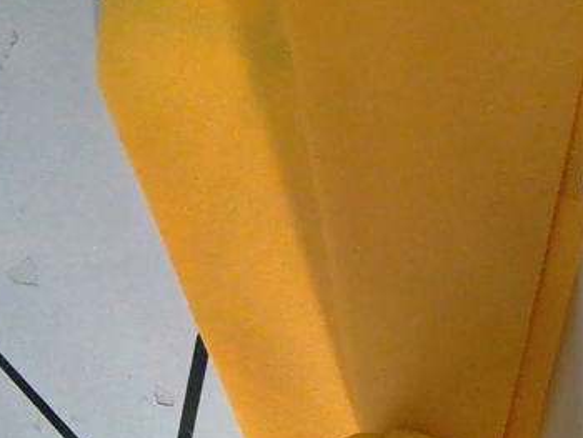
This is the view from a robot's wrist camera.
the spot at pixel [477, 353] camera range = 8.0 centimeters
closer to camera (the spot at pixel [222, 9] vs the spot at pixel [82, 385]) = the spot at pixel [222, 9]
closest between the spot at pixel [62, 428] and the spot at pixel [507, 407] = the spot at pixel [507, 407]
